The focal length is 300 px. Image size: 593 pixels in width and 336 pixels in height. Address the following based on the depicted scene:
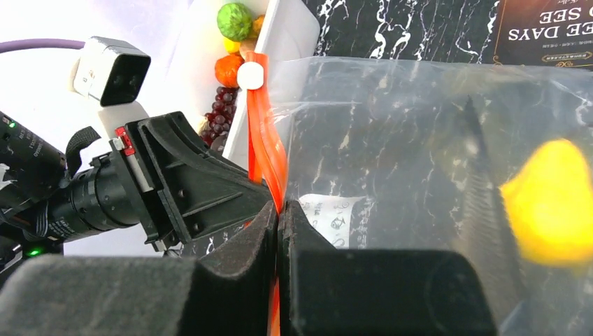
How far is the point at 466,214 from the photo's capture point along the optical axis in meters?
0.36

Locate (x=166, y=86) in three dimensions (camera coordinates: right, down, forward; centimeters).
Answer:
(-28.9, -18.7, 66.8)

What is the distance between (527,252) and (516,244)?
0.01 metres

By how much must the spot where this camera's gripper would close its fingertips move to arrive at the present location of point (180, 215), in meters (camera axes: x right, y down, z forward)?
(-0.077, 0.016, 0.073)

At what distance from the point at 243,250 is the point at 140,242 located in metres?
0.76

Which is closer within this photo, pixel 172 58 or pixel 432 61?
pixel 432 61

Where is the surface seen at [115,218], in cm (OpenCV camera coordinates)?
(-14.5, 3.8, 24.1)

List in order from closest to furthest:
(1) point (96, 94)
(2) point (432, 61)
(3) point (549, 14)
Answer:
(1) point (96, 94) → (3) point (549, 14) → (2) point (432, 61)

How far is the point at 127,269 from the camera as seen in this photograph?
3.3cm

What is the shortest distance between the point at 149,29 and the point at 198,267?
0.76 m

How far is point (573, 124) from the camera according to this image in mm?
312

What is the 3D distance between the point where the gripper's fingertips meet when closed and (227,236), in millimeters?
525

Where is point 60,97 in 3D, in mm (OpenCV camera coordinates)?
(-451, -140, 572)

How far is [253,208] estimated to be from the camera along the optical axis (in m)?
0.23

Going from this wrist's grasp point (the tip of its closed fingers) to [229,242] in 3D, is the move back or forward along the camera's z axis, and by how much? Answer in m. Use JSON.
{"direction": "back", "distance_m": 0.055}

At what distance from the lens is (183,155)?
220 millimetres

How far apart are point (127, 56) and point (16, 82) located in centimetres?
49.3

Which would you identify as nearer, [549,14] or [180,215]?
[180,215]

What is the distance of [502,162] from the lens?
345 mm

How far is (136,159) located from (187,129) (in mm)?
49

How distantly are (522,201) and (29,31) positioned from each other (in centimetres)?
78.4

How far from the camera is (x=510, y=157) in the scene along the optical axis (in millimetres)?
341

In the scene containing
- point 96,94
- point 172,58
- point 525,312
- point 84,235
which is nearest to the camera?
point 96,94

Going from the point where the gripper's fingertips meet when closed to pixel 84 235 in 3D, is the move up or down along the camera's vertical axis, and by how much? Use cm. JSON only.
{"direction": "down", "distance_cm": 3.8}

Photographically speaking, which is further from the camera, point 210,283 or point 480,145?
point 480,145

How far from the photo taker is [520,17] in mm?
354

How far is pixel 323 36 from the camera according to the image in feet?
1.94
